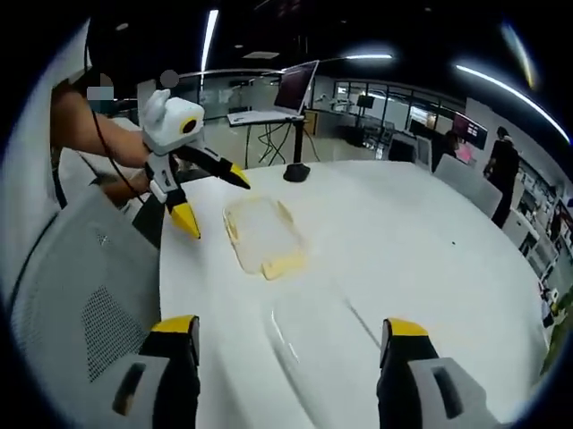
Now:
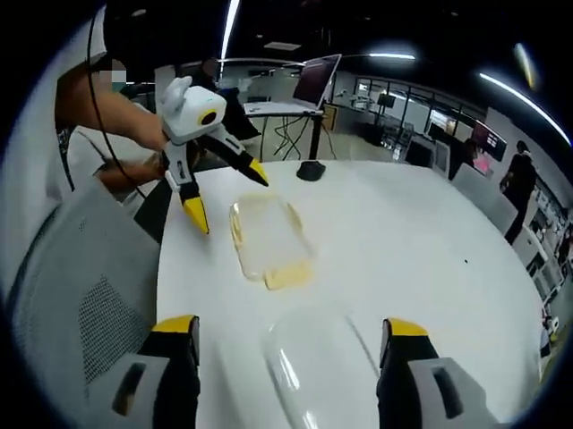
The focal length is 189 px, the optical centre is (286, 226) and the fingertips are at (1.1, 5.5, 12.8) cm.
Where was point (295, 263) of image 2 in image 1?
[290, 255]
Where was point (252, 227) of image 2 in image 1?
[247, 226]
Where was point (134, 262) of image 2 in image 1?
[134, 265]
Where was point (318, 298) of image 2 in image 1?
[314, 285]
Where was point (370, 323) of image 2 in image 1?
[368, 305]
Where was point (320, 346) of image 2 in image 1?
[321, 327]
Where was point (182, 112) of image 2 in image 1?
[163, 122]
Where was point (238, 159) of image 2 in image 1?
[218, 166]
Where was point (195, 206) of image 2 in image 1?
[184, 212]
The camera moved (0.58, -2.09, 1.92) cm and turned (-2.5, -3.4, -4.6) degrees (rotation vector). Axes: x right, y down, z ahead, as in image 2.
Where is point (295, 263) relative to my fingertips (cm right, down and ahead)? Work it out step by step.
Match in image 1: (290, 255)
Lens distortion: small
With the camera's turn undone = (290, 255) rotated by (2.5, 3.4, 4.6) degrees = (299, 247)
Shift in y = 247 − 263 = -16 px
Pixels from centre = 247 − 226 = 21 px
Depth = (focal length × move down − pixels from centre × move ahead) ÷ shift = (189 × (-2.09) − 21 × 1.92) ÷ (-16) = (-395.01 − 40.32) ÷ (-16) = -435.33 ÷ (-16) = 27.2 cm
Right of the camera = (x − centre x) × depth ÷ focal length = (295 − 286) × 27.2 ÷ 189 = 1.3 cm
Down from the camera = (y − centre y) × depth ÷ focal length = (263 − 226) × 27.2 ÷ 189 = 5.3 cm
Offset = (right, down, depth) − fingertips = (1.3, 5.3, 27.2) − (1.1, 5.5, 12.8) = (0.2, -0.2, 14.4) cm
Is that point where the fingertips would close? no
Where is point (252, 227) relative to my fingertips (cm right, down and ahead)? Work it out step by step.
Match in image 1: (247, 226)
Lens distortion: small
With the camera's turn undone = (247, 226) rotated by (2.5, 3.4, 4.6) degrees = (259, 215)
Shift in y = 215 − 227 = -12 px
Pixels from centre = 215 − 226 = -11 px
Depth = (focal length × move down − pixels from centre × move ahead) ÷ shift = (189 × (-2.09) − (-11) × 1.92) ÷ (-12) = (-395.01 − (-21.12)) ÷ (-12) = -373.89 ÷ (-12) = 31.2 cm
Right of the camera = (x − centre x) × depth ÷ focal length = (252 − 286) × 31.2 ÷ 189 = -5.6 cm
Down from the camera = (y − centre y) × depth ÷ focal length = (227 − 226) × 31.2 ÷ 189 = 0.2 cm
Offset = (right, down, depth) − fingertips = (-5.6, 0.2, 31.2) − (1.1, 5.5, 12.8) = (-6.7, -5.3, 18.4) cm
Is that point where the fingertips would close? no
